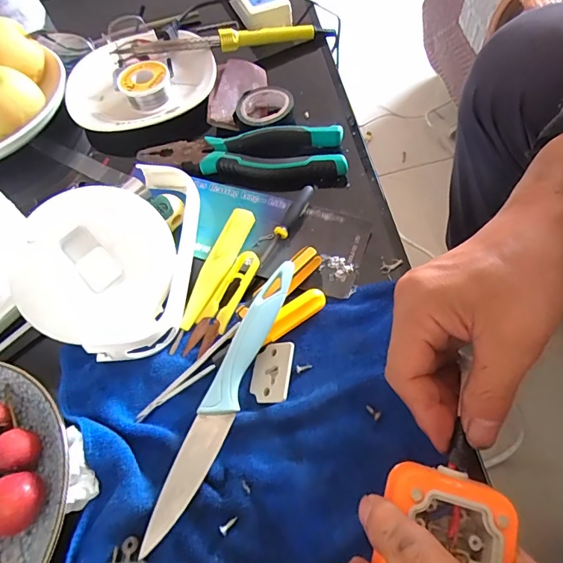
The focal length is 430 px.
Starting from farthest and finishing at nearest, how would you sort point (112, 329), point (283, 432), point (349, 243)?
1. point (349, 243)
2. point (112, 329)
3. point (283, 432)

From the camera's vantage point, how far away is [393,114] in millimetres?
992

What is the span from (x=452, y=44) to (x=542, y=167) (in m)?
0.766

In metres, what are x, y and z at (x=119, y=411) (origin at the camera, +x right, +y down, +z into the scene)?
(-0.110, 0.088, 0.310)

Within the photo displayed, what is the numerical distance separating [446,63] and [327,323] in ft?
2.669

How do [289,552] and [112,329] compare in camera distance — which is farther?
[112,329]

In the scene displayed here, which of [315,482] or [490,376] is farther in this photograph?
[315,482]

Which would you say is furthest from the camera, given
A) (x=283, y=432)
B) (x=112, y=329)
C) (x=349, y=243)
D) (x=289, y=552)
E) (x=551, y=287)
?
(x=349, y=243)

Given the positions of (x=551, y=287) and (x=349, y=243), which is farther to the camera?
(x=349, y=243)

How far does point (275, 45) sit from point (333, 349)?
0.378 metres

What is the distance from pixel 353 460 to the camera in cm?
27.8

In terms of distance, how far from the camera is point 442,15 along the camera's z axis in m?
0.845

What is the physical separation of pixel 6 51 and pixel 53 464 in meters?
0.398

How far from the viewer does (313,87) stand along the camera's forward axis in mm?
468

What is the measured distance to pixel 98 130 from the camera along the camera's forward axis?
0.435 meters

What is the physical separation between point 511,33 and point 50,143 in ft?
1.457

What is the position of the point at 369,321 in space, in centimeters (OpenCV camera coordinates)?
(6.5, 2.9, 31.9)

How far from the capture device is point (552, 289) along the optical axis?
205 mm

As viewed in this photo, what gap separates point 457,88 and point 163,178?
734 millimetres

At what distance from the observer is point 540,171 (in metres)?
0.237

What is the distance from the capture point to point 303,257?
13.01 inches

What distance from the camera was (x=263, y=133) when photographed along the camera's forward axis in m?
0.410

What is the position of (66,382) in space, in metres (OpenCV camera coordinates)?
(-0.151, 0.070, 0.320)
